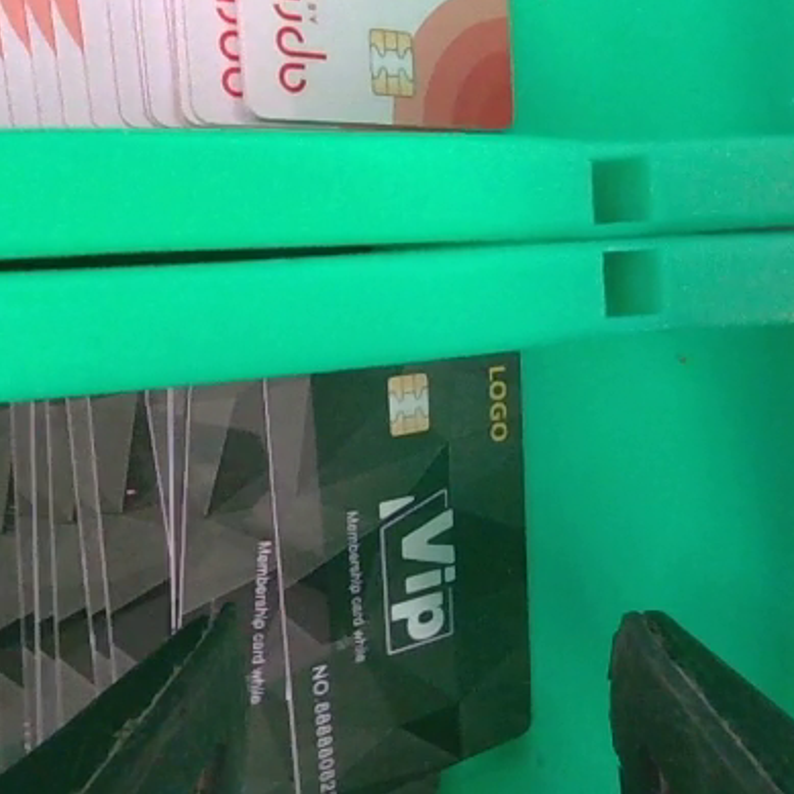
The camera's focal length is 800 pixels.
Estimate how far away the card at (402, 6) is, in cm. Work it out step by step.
True size ≈ 4.5 cm
Endpoints: (241, 6), (507, 6)
Apparent size = 507 - 241 = 266 px
Distance from the camera = focal length × true size / apparent size = 800 × 4.5 / 266 = 13.5 cm
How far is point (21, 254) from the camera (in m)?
0.065
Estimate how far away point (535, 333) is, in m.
0.081
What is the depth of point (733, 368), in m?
0.102
